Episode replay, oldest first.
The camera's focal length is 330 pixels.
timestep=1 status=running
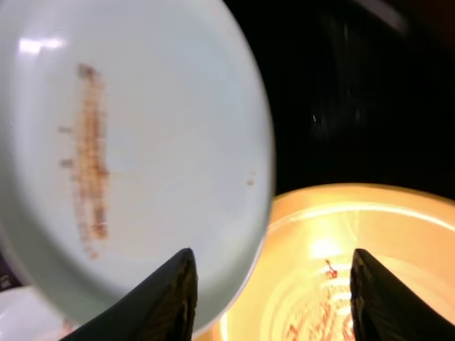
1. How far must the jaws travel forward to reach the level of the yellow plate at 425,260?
About 32 millimetres
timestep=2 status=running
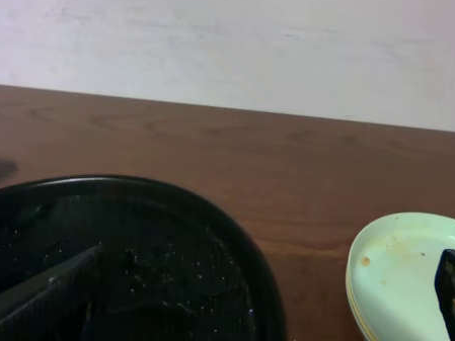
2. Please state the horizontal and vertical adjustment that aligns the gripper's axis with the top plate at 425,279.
Right: 140 millimetres, then down: 153 millimetres
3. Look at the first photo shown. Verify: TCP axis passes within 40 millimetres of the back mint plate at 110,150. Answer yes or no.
No
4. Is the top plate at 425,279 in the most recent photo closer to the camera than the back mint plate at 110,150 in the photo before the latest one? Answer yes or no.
No
